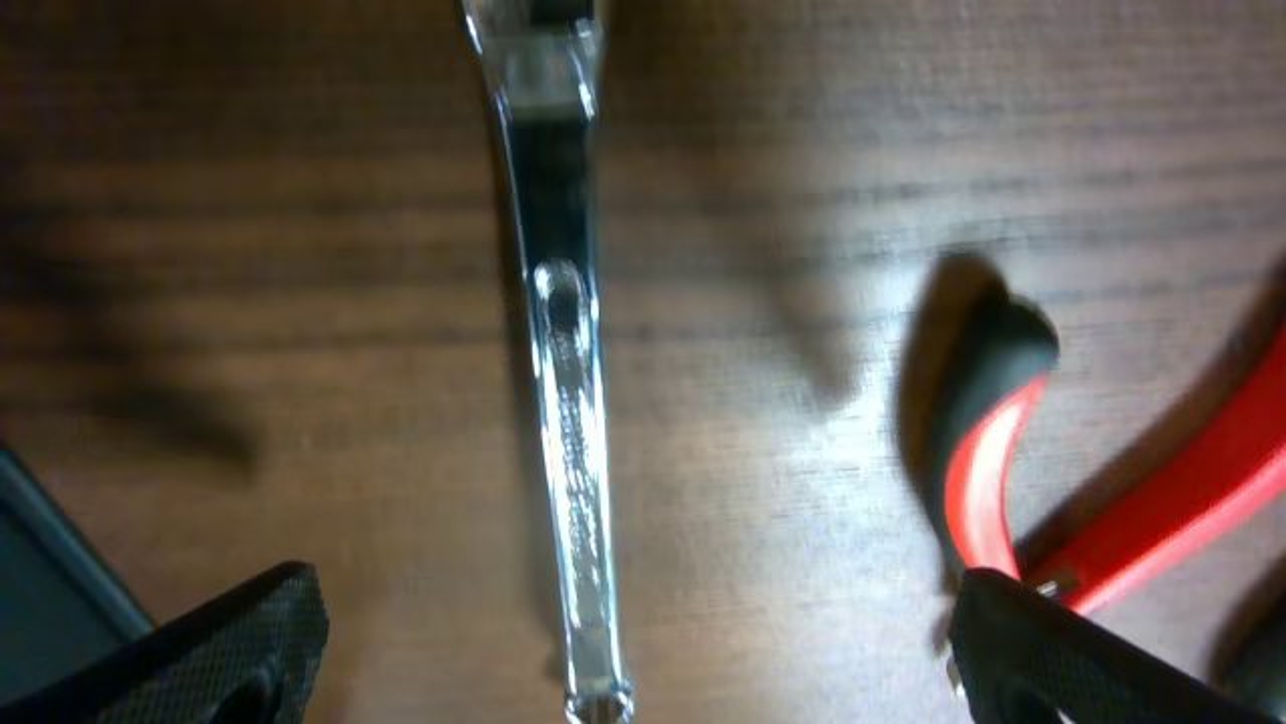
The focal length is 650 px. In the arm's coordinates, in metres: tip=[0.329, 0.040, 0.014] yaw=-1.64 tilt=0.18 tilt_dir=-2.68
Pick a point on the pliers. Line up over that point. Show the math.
Pliers: at (977, 475)
Where the gripper would land: (624, 483)
Offset right in the picture ≈ 0.056 m
Offset up in the picture ≈ 0.009 m
Picture right, in the arm's axes = (cos(yaw), sin(yaw)) = (cos(-1.64), sin(-1.64)) = (-0.069, -0.998)
Picture up, in the arm's axes = (-sin(yaw), cos(yaw)) = (0.998, -0.069)
Move = offset right · picture right + offset up · picture up = 0.056 · (-0.069, -0.998) + 0.009 · (0.998, -0.069) = (0.005, -0.057) m
New position = tip + move = (0.329, 0.040) + (0.005, -0.057) = (0.334, -0.017) m
Length of the move = √(0.005² + (-0.057)²) = 0.057 m
Lined up to begin with (within 0.02 m)? 0.057 ≥ 0.02, so no
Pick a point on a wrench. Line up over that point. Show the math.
Wrench: at (563, 403)
Where the gripper would land: (624, 483)
Offset right in the picture ≈ -0.010 m
Offset up in the picture ≈ 0.022 m
Picture right, in the arm's axes = (cos(yaw), sin(yaw)) = (cos(-1.64), sin(-1.64)) = (-0.069, -0.998)
Picture up, in the arm's axes = (-sin(yaw), cos(yaw)) = (0.998, -0.069)
Move = offset right · picture right + offset up · picture up = -0.010 · (-0.069, -0.998) + 0.022 · (0.998, -0.069) = (0.023, 0.008) m
New position = tip + move = (0.329, 0.040) + (0.023, 0.008) = (0.352, 0.048) m
Length of the move = √(0.023² + 0.008²) = 0.024 m
Lined up to begin with (within 0.02 m)? 0.024 ≥ 0.02, so no
